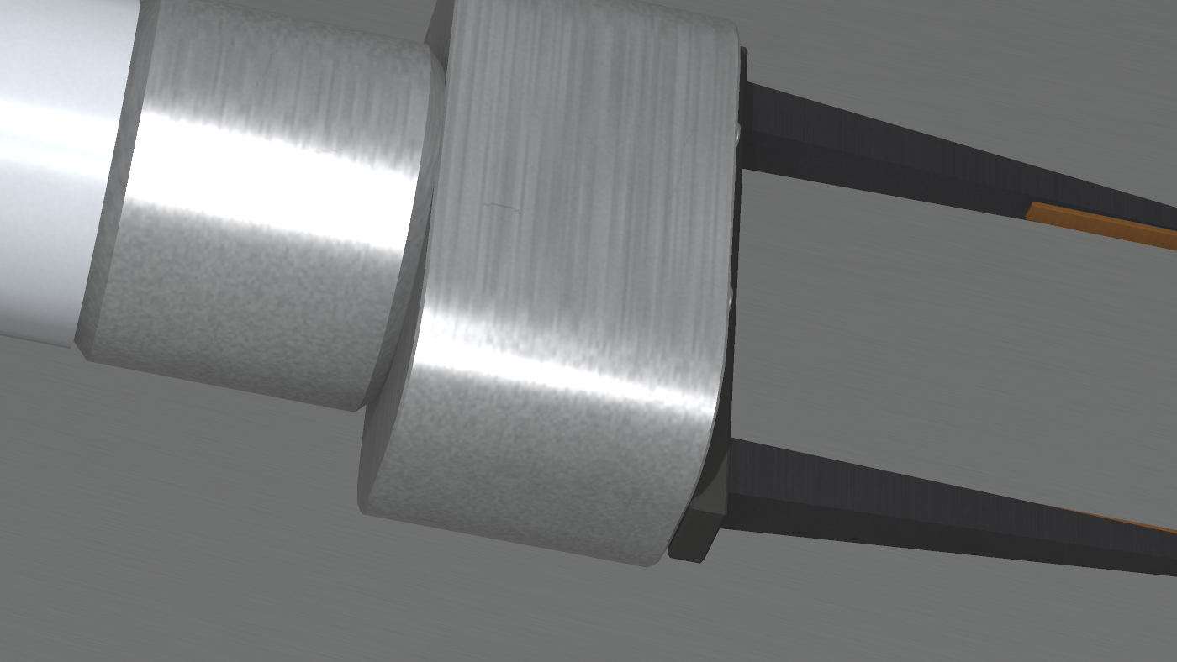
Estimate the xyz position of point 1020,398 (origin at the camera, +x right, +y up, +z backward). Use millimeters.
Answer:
(240, -38, -2019)

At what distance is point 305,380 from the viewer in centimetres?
57.7

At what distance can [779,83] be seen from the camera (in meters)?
2.191

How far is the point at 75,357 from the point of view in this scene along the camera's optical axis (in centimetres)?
201.6

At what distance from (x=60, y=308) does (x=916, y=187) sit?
0.501ft

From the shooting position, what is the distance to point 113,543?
6.314 ft

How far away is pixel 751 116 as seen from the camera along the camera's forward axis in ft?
2.032

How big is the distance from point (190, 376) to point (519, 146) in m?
0.065

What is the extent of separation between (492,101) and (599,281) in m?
0.037

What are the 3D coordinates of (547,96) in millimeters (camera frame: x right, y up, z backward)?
(-7, 38, -582)

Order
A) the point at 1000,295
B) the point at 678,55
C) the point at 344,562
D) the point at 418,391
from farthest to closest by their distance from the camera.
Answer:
the point at 1000,295, the point at 344,562, the point at 678,55, the point at 418,391

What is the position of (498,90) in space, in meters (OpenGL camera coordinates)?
(-0.014, 0.038, -0.581)

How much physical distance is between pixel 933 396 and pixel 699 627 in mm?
214

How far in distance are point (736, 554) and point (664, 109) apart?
4.454 feet

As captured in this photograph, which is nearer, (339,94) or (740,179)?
(339,94)

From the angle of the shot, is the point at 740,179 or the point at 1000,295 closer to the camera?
the point at 740,179

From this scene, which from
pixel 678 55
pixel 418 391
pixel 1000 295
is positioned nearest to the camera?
pixel 418 391

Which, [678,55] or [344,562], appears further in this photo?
[344,562]

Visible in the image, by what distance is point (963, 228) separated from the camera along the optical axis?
2.110 m

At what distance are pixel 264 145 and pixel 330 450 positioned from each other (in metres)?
1.421

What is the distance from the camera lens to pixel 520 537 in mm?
579

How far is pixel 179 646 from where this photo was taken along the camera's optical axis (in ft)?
6.162

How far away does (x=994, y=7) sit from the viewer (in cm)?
224.6
